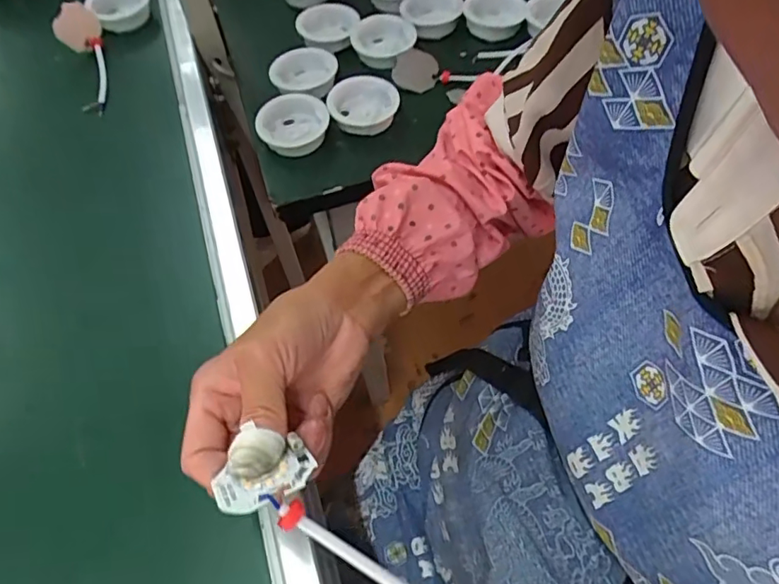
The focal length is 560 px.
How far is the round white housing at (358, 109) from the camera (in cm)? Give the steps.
Edge pixels: (326, 103), (400, 103)
Actual span ≈ 7.4 cm
Span in the image = 400 − 326 = 74 px
Distance = focal length × actual span / span in the image = 560 × 7.4 / 74 = 56.0 cm
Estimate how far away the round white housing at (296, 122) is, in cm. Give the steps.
Edge pixels: (254, 124), (329, 124)
Actual span ≈ 7.3 cm
Span in the image = 329 − 254 = 75 px
Distance = focal length × actual span / span in the image = 560 × 7.3 / 75 = 54.5 cm
